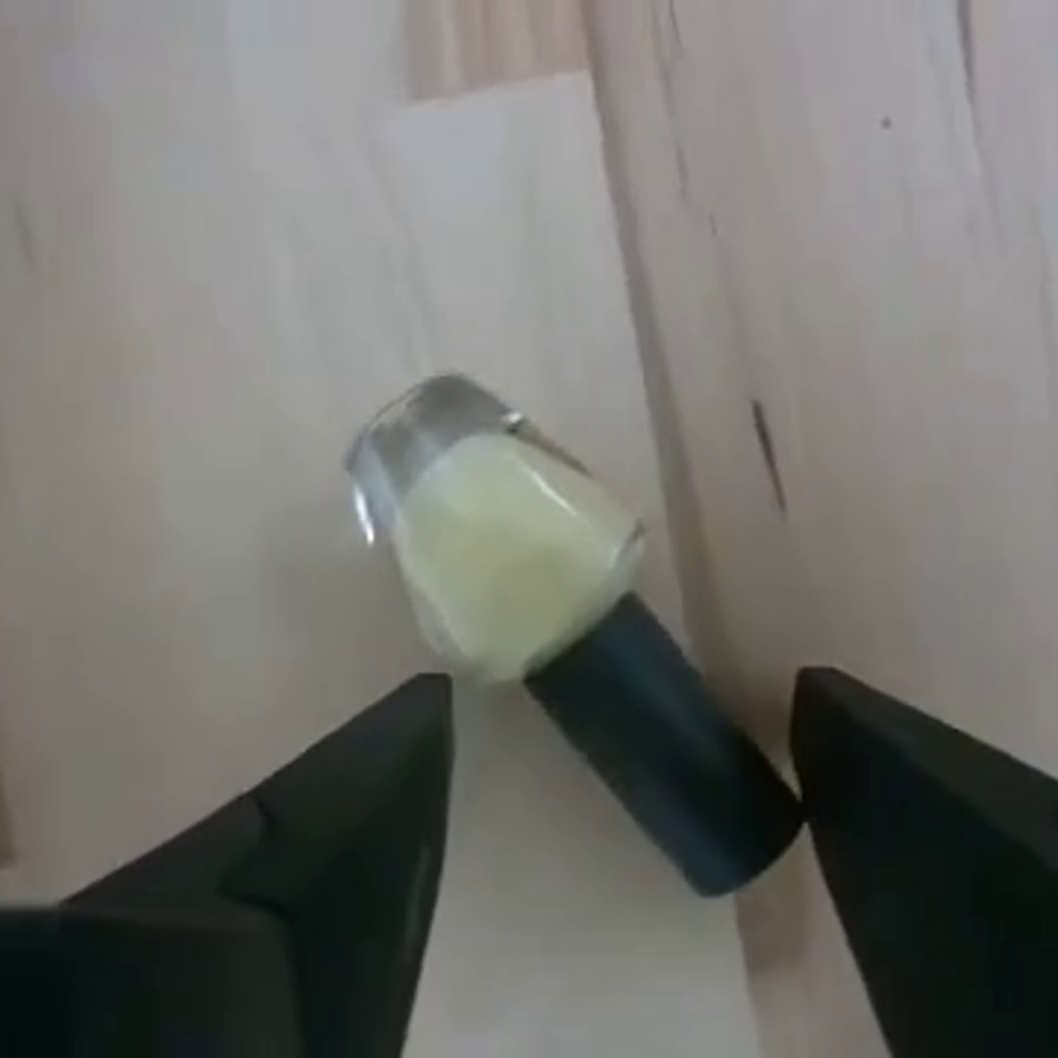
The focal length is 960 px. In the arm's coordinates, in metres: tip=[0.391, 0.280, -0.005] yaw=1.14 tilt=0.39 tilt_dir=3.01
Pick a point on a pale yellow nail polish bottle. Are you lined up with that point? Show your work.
Pale yellow nail polish bottle: pixel (495, 545)
Spot straight below the gripper: (635, 704)
Error right in the image ≈ -0.013 m
Error up in the image ≈ 0.018 m
Image right, in the arm's axes = (cos(yaw), sin(yaw)) = (cos(1.14), sin(1.14)) = (0.418, 0.909)
Image up, in the arm's axes = (-sin(yaw), cos(yaw)) = (-0.909, 0.418)
Move = error right × image right + error up × image up = -0.013 × (0.418, 0.909) + 0.018 × (-0.909, 0.418) = (-0.022, -0.004) m
Target = tip + move = (0.391, 0.280) + (-0.022, -0.004) = (0.369, 0.276) m
Distance to move = √((-0.022)² + (-0.004)²) = 0.022 m
Lined up (within 0.02 m)? 0.022 ≥ 0.02, so no
